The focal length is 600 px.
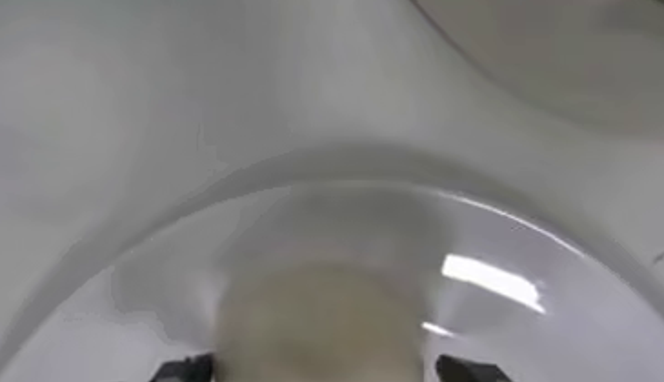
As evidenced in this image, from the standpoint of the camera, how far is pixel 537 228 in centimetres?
24.1

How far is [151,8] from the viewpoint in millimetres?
268

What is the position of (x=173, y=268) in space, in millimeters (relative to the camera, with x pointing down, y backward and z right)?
(30, -223, -61)

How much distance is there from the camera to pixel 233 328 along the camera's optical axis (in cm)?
23.0

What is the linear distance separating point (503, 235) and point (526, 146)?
0.181ft

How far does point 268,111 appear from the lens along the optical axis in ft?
0.869

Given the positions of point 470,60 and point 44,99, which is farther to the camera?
point 470,60

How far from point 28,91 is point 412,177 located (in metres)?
0.171

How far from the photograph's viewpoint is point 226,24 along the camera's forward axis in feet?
0.890

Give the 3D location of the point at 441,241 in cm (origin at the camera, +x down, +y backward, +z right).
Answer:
(2.0, -24.1, 4.3)

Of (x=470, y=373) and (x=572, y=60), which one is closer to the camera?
(x=470, y=373)

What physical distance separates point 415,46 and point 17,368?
21.3cm

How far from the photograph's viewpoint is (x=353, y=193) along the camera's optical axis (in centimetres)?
23.5

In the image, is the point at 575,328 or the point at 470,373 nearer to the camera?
the point at 470,373

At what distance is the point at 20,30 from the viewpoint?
0.258 m

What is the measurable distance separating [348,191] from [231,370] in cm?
8.3

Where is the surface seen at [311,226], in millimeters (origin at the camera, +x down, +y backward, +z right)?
(14, -234, -8)

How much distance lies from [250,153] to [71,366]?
0.112 metres

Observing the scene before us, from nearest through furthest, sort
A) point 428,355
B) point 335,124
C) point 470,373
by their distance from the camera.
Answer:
point 470,373
point 428,355
point 335,124

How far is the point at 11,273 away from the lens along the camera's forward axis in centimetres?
23.5

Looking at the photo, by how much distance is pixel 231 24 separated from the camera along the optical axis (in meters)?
0.272

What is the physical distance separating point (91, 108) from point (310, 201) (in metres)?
0.106

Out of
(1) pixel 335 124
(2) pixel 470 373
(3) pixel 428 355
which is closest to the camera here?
(2) pixel 470 373
